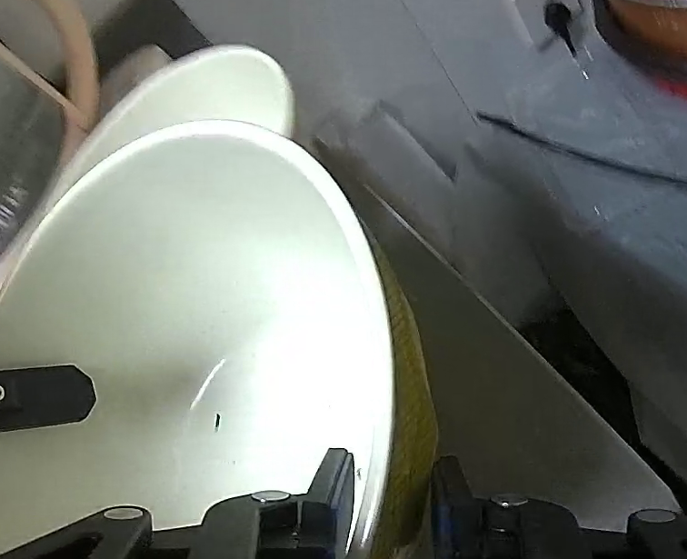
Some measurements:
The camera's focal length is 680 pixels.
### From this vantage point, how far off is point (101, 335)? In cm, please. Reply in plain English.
Point (101, 335) lies at roughly 18.6 centimetres from the camera.

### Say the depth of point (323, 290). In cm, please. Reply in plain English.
Judging by eye, point (323, 290) is 17.7 centimetres from the camera.

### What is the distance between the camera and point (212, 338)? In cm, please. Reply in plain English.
Point (212, 338) appears at a camera distance of 19.5 centimetres.

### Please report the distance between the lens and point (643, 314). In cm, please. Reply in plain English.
The camera sees point (643, 314) at a depth of 50.1 centimetres.

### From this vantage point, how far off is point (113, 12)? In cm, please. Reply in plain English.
The camera is separated from point (113, 12) by 47.7 centimetres.

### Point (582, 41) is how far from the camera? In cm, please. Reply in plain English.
The depth at point (582, 41) is 72.1 centimetres.

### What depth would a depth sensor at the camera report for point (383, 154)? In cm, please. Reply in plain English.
The estimated depth of point (383, 154) from the camera is 66.2 centimetres.

